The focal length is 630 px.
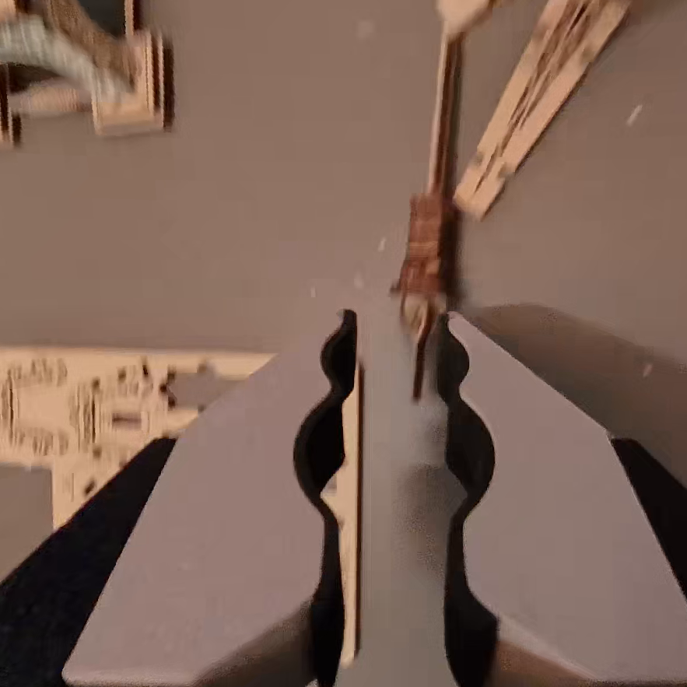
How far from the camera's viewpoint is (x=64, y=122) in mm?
219

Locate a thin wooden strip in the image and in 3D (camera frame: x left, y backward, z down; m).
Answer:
[447,124], at (-0.030, -0.172, -0.058)

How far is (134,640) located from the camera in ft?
0.221

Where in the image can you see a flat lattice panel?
[541, 99]

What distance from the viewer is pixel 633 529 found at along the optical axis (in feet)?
0.251

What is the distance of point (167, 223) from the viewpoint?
0.206 metres

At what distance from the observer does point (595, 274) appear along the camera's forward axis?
0.522 feet

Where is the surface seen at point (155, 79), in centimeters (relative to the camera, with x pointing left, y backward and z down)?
(5.4, -19.9, -7.7)

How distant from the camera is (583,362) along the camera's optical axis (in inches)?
6.29

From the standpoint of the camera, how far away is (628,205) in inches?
6.16

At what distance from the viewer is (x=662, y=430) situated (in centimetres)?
15.2
